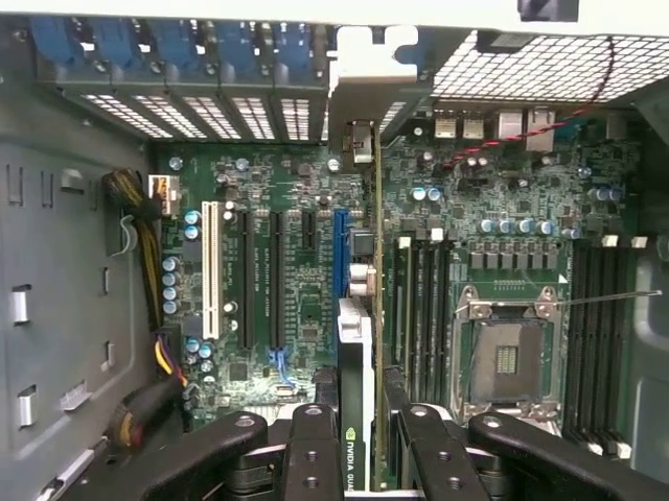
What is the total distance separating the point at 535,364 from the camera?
0.285m

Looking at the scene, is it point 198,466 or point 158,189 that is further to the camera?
point 158,189

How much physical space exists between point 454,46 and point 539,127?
11.2 cm

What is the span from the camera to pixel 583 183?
281mm

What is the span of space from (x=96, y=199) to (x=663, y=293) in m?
0.345

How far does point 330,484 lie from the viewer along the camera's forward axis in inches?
2.93

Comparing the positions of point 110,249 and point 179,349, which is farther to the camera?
point 179,349

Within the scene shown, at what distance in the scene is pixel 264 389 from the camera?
275 mm

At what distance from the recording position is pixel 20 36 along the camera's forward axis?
142 mm

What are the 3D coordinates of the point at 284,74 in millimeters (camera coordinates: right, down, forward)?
(-19, -70, 158)

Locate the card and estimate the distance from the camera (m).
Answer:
(355, 366), 0.138 m

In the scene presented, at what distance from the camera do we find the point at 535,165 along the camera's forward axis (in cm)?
27.3

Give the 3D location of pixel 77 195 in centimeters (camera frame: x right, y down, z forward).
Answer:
(-11.5, -2.7, 18.3)

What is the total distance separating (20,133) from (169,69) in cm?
5.8

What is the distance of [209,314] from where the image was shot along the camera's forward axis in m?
0.257

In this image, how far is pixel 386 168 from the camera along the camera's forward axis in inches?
10.68

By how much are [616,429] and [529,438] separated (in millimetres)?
264

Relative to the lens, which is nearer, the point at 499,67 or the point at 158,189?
the point at 499,67
